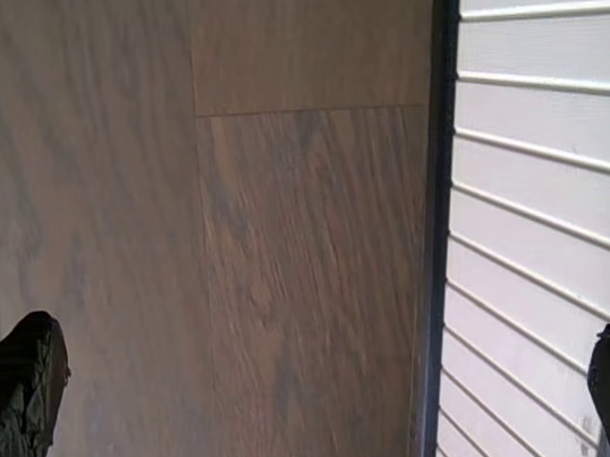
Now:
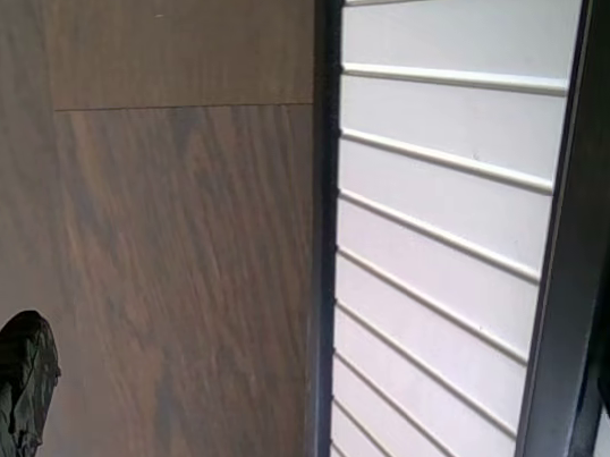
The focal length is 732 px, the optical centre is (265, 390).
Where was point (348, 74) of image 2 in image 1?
[462, 80]
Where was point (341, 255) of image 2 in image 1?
[452, 239]
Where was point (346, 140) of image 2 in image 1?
[458, 137]
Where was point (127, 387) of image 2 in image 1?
[251, 362]
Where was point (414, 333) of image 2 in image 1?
[520, 304]
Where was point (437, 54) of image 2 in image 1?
[545, 65]
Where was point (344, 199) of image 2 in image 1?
[455, 189]
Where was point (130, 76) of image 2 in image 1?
[263, 85]
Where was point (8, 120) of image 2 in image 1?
[158, 127]
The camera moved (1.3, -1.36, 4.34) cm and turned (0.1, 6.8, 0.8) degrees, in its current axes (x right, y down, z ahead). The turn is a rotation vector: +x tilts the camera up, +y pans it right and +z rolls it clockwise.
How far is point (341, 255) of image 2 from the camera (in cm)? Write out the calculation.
Match in image 1: (452, 239)
Lens distortion: small
Corrected for the turn = (452, 239) rotated by (-0.1, -6.8, -0.8) degrees = (360, 242)
Shift in x = 360 - 341 = 19 px
Pixels from centre = 360 - 265 = 95 px
Depth = (focal length * move right - pixels from centre * move ahead) / shift = (732 * 1.3 - 95 * 4.34) / 19 = (951.6 - 412.3) / 19 = 539.3 / 19 = 28.4 cm
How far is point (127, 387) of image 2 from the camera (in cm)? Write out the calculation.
Match in image 1: (251, 362)
Lens distortion: small
Corrected for the turn = (251, 362) rotated by (-0.1, -6.8, -0.8) degrees = (163, 364)
Shift in x = 163 - 127 = 36 px
Pixels from centre = 163 - 265 = -102 px
Depth = (focal length * move right - pixels from centre * move ahead) / shift = (732 * 1.3 - (-102) * 4.34) / 36 = (951.6 - (-442.68)) / 36 = 1394.28 / 36 = 38.7 cm
